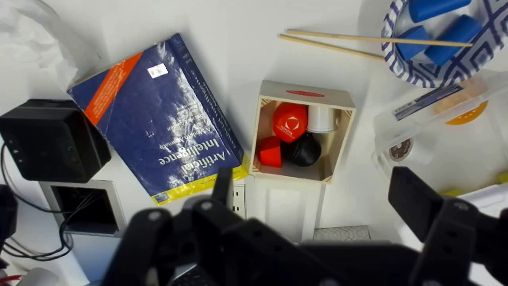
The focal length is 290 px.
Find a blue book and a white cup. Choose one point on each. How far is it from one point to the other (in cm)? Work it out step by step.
Blue book: at (154, 122), depth ≈ 43.6 cm
White cup: at (322, 118), depth ≈ 42.0 cm
Offset in the image plane ≈ 24.7 cm
Depth offset = 43.6 - 42.0 = 1.6 cm
Straight-line distance = sqrt(offset in the image plane^2 + depth offset^2) = sqrt(24.7^2 + 1.6^2) = 24.8 cm
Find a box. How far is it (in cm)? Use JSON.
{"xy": [273, 88], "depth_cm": 41.1}
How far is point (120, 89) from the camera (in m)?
0.410
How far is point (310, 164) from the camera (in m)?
0.453
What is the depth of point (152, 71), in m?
0.396
